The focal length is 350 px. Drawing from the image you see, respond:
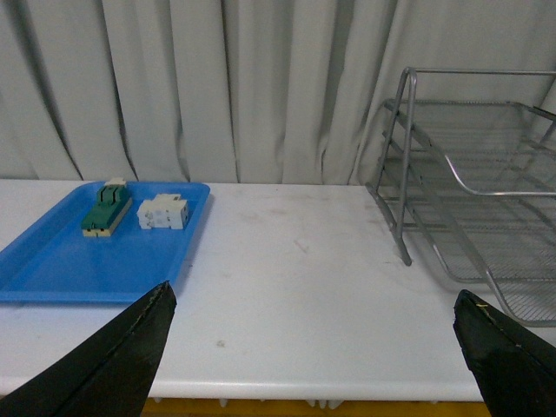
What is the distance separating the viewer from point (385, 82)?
2.030 feet

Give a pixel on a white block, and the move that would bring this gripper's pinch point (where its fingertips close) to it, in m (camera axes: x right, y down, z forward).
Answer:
[163,213], offset (-0.200, -0.022, 0.478)

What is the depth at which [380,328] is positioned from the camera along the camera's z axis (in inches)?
16.56

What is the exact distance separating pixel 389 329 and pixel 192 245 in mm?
319

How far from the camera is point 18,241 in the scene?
50.8cm

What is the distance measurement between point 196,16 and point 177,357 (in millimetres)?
511

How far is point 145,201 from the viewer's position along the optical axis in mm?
606

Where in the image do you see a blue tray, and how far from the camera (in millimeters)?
(52, 261), 519 millimeters

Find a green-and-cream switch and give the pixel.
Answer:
(107, 209)

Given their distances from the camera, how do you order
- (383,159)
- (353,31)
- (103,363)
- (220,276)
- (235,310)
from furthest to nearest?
(383,159) > (353,31) > (220,276) > (235,310) > (103,363)

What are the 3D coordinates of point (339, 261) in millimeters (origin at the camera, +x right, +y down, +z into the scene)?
(94, 73, 534)

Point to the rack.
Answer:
(405,165)

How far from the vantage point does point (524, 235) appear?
584 mm

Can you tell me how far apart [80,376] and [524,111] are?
79.5cm

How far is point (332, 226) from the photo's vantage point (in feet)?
2.026

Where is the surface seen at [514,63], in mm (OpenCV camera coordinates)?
(418, -265, 606)

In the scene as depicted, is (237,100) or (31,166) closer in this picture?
(237,100)

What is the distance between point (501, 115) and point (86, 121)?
2.597ft

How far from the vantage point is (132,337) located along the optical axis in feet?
0.251

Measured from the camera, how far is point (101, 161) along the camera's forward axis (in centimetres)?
71.4

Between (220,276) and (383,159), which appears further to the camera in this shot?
(383,159)
